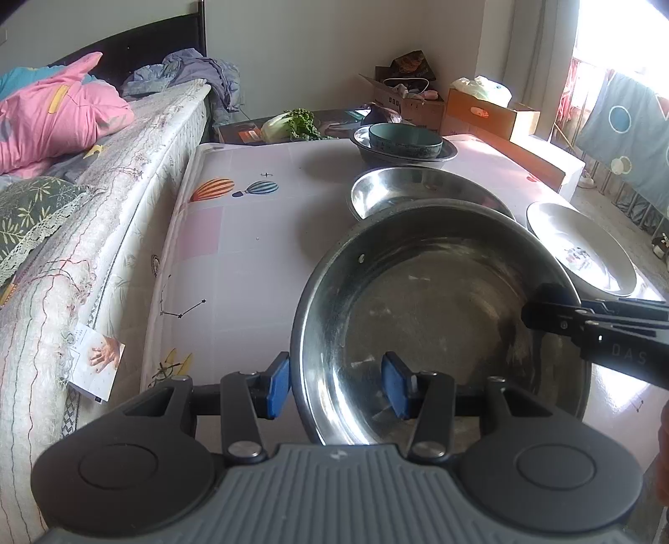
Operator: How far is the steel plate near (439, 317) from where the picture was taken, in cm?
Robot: The camera is 18.5 cm from the steel plate near (439, 317).
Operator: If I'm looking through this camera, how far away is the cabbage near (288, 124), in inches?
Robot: Somewhere near 23.2 in.
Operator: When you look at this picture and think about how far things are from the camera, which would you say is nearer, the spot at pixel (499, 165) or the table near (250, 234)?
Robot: That's the table near (250, 234).
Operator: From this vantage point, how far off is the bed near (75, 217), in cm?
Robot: The depth is 25.1 cm.
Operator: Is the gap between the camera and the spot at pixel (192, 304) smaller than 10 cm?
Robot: no
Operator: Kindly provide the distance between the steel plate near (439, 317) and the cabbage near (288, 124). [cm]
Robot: Just about 56.6 cm.
